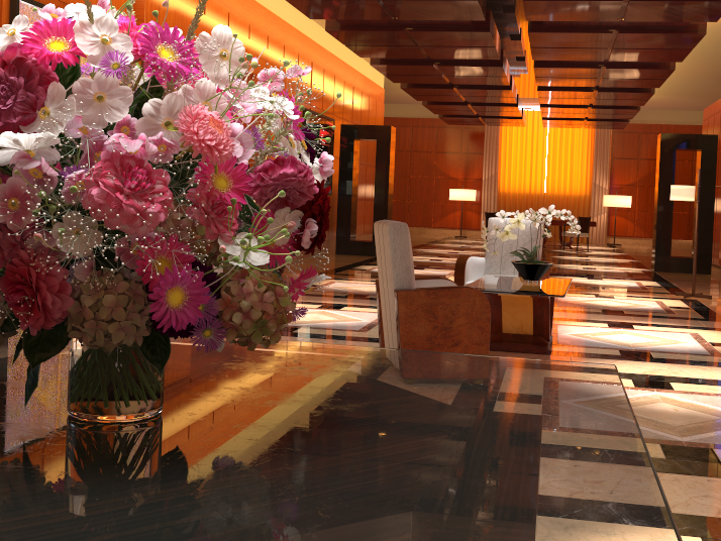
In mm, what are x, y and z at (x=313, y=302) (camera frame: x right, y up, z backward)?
(-482, -325, -9302)

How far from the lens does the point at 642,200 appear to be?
26949 millimetres

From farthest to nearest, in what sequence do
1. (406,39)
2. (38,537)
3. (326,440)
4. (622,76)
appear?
1. (622,76)
2. (406,39)
3. (326,440)
4. (38,537)

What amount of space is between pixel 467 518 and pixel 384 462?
22 centimetres

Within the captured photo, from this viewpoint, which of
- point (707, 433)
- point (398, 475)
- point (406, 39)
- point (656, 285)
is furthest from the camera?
point (656, 285)

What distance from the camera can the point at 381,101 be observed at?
21.7m

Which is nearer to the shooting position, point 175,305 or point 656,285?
point 175,305

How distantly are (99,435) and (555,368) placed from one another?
1.01 metres

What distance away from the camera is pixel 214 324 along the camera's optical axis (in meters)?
1.23

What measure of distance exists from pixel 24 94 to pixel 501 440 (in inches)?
31.9

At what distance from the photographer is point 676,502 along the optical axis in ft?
11.1

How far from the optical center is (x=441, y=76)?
50.4 feet

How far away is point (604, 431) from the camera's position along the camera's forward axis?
140 centimetres

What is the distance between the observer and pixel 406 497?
3.48 ft

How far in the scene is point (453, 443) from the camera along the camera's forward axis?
1.30 metres

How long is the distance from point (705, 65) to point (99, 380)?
18981 millimetres

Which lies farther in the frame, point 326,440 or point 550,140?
point 550,140

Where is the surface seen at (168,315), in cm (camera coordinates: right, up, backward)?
(-25, -6, -116)

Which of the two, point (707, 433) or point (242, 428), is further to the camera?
point (707, 433)

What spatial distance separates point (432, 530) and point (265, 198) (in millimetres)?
525

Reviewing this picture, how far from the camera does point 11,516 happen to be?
37.9 inches

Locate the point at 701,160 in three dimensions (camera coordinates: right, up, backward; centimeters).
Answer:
(607, 195, -1564)

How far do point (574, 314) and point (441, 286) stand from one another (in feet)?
12.2
